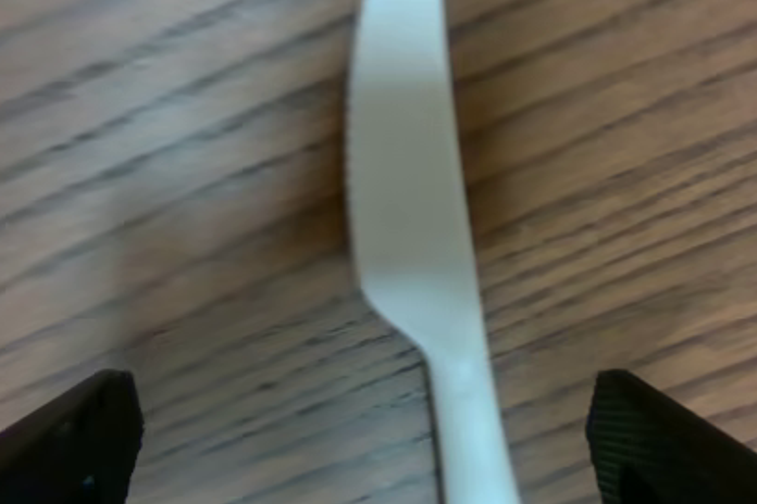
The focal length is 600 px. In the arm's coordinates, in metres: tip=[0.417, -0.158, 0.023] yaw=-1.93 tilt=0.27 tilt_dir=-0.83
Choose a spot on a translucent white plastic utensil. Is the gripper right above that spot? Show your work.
Translucent white plastic utensil: at (408, 206)
Going straight down, the gripper lands at: (338, 321)
Gap right in the picture ~ 0.014 m
Gap up in the picture ~ 0.025 m
Picture right, in the arm's axes = (cos(yaw), sin(yaw)) = (cos(-1.93), sin(-1.93)) = (-0.352, -0.936)
Picture up, in the arm's axes = (-sin(yaw), cos(yaw)) = (0.936, -0.352)
Move = gap right * picture right + gap up * picture up = 0.014 * (-0.352, -0.936) + 0.025 * (0.936, -0.352) = (0.018, -0.022) m
Target = tip + move = (0.417, -0.158) + (0.018, -0.022) = (0.435, -0.180) m
Length of the move = sqrt(0.018**2 + (-0.022)**2) = 0.028 m
Lined up (within 0.02 m)? 0.028 >= 0.02, so no
